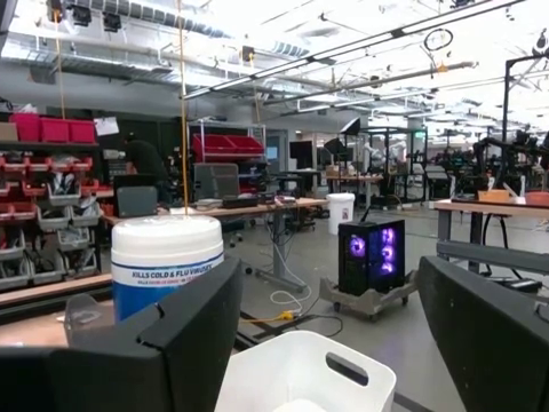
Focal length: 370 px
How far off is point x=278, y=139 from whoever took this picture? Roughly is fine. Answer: Approximately 522 centimetres.
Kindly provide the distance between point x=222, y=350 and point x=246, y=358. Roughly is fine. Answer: Roughly 30 centimetres in a straight line.
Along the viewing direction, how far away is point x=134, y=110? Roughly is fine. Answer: The camera is 502 centimetres from point x=134, y=110.
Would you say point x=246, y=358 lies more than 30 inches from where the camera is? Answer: No.
